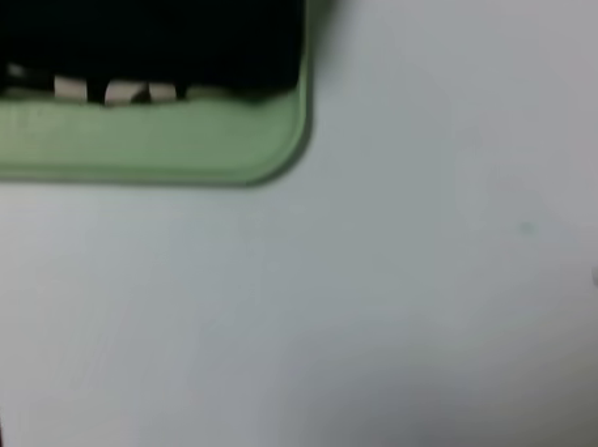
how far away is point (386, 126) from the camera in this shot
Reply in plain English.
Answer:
I'd say 38.6 cm.
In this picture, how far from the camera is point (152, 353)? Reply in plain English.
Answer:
I'd say 38.0 cm.
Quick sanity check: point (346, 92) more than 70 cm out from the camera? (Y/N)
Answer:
N.
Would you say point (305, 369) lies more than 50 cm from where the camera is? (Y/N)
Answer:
N.
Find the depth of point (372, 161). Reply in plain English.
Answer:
About 38.6 cm.
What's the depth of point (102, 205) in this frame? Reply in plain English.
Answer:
Roughly 37.5 cm.
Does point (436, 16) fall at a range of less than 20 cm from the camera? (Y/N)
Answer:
N.
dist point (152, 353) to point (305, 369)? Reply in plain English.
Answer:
Somewhere around 7.4 cm.
